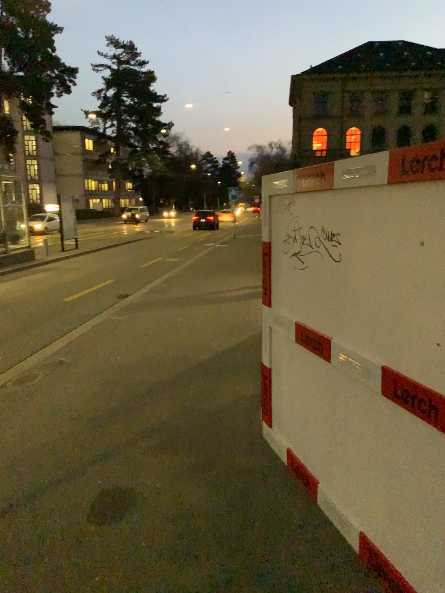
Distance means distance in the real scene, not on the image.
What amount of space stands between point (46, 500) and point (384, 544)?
2.13 metres

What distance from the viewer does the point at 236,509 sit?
3.12m

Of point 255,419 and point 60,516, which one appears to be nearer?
point 60,516

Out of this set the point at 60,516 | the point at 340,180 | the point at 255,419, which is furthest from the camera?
the point at 255,419

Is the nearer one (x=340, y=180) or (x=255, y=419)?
(x=340, y=180)

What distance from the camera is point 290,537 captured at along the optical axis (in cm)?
284

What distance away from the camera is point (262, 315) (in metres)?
3.97

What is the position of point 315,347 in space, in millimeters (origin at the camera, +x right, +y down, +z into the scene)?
(591, 363, 3104)

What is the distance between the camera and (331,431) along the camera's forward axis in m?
2.96

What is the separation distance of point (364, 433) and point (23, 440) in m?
2.85

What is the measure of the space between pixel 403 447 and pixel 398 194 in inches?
45.1

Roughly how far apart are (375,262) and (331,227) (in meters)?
0.47

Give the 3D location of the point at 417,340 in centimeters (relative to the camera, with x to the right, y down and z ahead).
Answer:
(85, 22, 214)

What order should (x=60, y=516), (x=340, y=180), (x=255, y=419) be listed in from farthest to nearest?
(x=255, y=419) > (x=60, y=516) > (x=340, y=180)

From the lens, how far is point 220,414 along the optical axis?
4.55m

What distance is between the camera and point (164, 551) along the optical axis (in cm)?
276

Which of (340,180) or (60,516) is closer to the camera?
(340,180)

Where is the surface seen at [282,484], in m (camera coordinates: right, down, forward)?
(0.42, 1.34, 3.39)

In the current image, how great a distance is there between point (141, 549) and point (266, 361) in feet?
5.64

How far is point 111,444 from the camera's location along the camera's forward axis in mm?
3979

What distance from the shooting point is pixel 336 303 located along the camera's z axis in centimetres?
281

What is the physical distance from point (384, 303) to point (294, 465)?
164 centimetres

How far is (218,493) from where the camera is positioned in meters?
3.30
